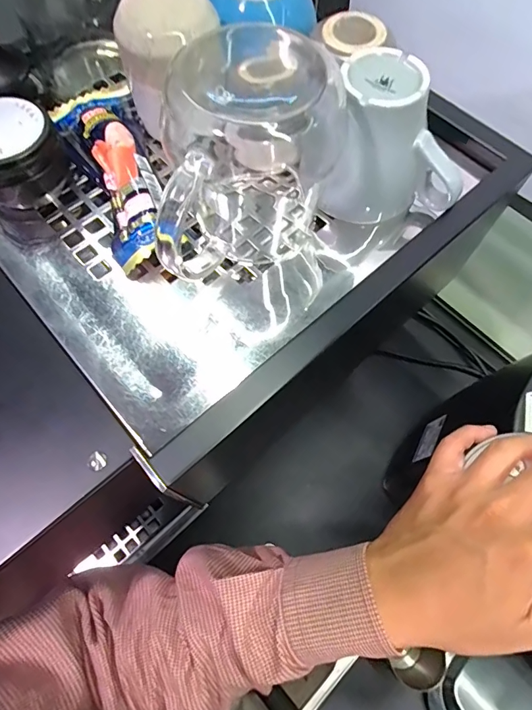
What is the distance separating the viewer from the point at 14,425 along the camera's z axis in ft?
0.770

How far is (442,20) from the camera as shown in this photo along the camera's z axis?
1.365 feet

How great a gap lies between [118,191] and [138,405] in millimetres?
138

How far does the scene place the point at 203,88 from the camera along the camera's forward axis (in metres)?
0.224

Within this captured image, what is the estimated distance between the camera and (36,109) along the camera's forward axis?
0.266 meters

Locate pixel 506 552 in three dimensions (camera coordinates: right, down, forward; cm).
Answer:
(13.6, 11.2, 23.6)

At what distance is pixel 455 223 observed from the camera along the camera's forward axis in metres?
0.263

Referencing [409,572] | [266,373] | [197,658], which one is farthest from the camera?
[197,658]

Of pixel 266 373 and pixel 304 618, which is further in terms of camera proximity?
pixel 304 618

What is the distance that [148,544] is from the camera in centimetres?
44.8

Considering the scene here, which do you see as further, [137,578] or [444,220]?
[137,578]

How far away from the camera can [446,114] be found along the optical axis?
0.296m

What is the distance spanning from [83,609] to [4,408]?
182 millimetres

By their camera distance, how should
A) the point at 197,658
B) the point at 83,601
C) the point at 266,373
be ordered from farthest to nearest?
the point at 83,601 > the point at 197,658 > the point at 266,373

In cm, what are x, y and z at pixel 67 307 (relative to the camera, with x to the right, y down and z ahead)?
(-11.9, -2.8, 24.9)

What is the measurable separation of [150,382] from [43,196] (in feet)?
0.499

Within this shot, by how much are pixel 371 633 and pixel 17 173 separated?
0.349 metres

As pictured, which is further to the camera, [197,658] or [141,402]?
[197,658]

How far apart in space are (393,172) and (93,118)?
0.209m

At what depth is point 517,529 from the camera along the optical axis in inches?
9.41

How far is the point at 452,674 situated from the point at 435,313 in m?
0.459

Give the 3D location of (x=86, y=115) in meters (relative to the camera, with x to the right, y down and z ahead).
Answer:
(-0.126, -0.168, 0.293)

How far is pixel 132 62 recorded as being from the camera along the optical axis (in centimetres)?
26.8
